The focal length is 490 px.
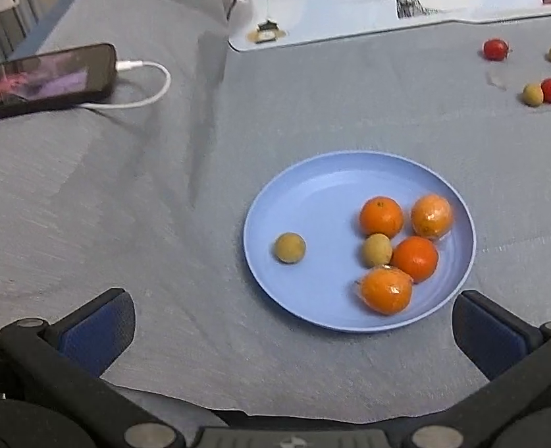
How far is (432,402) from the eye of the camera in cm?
33.1

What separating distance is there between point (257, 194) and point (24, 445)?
42.2 cm

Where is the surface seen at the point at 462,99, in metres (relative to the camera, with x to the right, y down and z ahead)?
(0.226, -0.148, 0.550)

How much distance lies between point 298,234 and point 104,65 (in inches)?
8.46

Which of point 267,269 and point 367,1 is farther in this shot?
point 367,1

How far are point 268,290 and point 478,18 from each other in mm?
546

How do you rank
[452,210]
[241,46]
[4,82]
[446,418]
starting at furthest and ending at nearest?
[241,46] → [452,210] → [4,82] → [446,418]

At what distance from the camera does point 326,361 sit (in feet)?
1.181

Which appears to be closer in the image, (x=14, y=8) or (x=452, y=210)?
(x=452, y=210)

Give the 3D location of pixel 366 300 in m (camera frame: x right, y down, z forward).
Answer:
(0.069, 0.059, 0.368)

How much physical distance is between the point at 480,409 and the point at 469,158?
46.3cm

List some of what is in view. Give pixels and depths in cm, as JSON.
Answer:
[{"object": "grey-cloth-covered desk", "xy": [377, 104], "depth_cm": 56.2}, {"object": "red cherry tomato", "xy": [496, 49], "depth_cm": 57.9}]

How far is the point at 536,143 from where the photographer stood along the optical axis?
1.594ft

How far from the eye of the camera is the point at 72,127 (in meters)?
0.341

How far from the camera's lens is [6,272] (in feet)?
0.854

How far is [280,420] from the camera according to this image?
12.99 inches

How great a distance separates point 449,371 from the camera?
343 millimetres

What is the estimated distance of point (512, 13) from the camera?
63.4 centimetres
